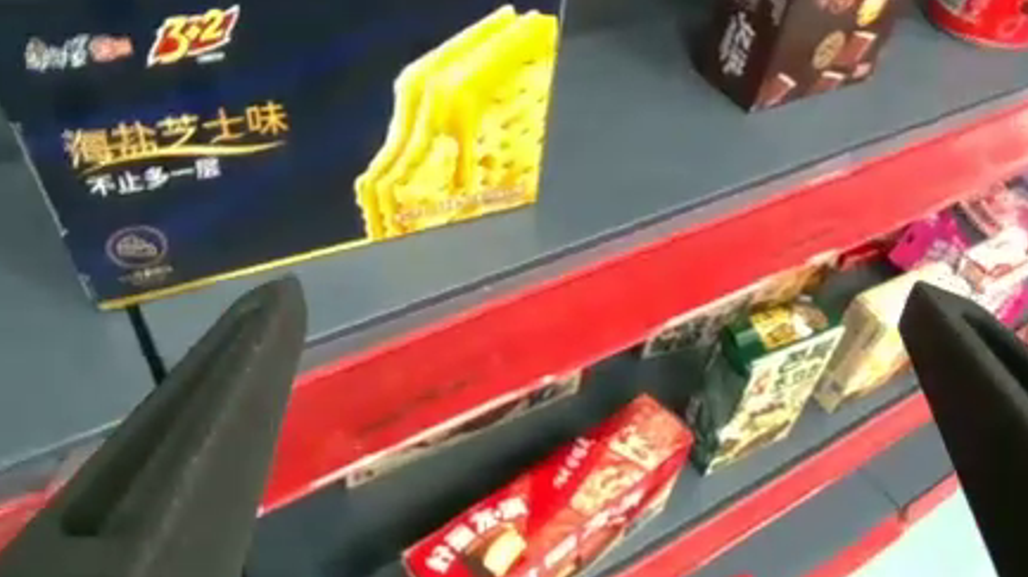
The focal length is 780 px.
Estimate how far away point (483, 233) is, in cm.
28.4
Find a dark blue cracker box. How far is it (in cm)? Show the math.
Pixel: (269, 70)
Edge pixels: (4, 116), (550, 86)
Size in pixels = sqrt((550 - 4)^2 + (116 - 86)^2) = 547 px
Physical size ≈ 15.2 cm
Distance from the camera = focal length * physical size / size in pixels = 780 * 15.2 / 547 = 21.7 cm
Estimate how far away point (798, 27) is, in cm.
33.2
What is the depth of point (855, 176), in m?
0.347
